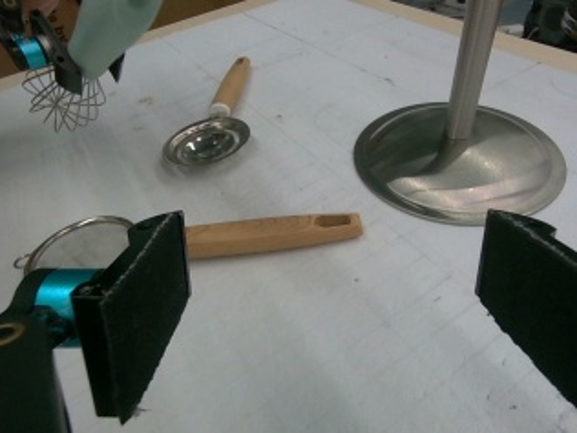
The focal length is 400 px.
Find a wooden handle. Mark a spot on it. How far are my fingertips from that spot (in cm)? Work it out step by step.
Where the fingertips would meet: pixel (323, 248), depth ≈ 11.2 cm
Wooden handle: pixel (263, 234), depth ≈ 23.8 cm
Forward = object depth − fingertip depth = 23.8 − 11.2 = 12.6 cm
Right of the fingertips ≈ -2.5 cm
Down from the fingertips ≈ 0.1 cm
Distance = √(forward² + right² + down²) = √(12.6² + (-2.5)² + 0.1²) = 12.8 cm
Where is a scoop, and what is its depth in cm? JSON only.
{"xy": [210, 139], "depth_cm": 33.1}
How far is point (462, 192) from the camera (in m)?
0.26
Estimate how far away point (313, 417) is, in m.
0.17
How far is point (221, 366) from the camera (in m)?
0.20
